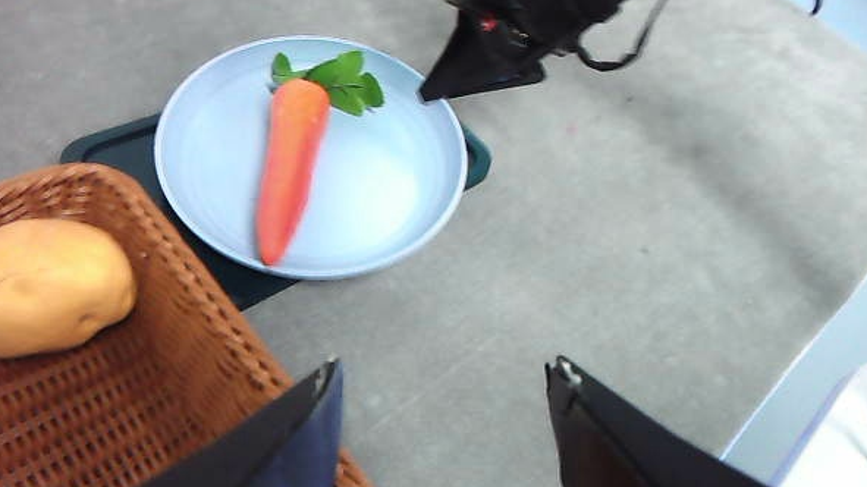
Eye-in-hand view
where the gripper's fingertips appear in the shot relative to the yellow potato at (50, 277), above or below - below
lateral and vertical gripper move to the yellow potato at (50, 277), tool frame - 19 cm left, 5 cm down
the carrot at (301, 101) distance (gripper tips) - 39 cm
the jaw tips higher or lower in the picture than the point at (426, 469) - higher
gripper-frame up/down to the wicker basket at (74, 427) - 12 cm down
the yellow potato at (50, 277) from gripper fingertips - 26 cm
